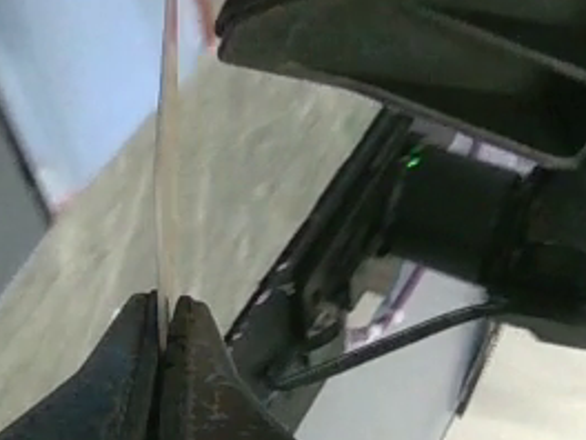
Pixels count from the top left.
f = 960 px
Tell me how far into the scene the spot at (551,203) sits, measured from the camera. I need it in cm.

44.6 cm

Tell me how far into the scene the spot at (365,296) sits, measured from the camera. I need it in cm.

51.4 cm

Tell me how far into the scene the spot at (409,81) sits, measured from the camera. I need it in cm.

19.8 cm

